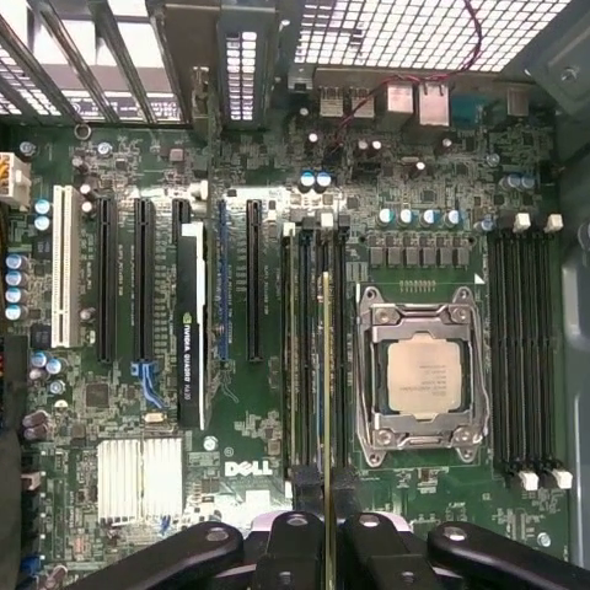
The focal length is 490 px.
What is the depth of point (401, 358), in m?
0.277
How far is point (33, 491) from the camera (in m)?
0.259
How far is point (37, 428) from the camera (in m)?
0.257
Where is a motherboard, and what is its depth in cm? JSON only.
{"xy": [250, 307], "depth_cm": 27.0}
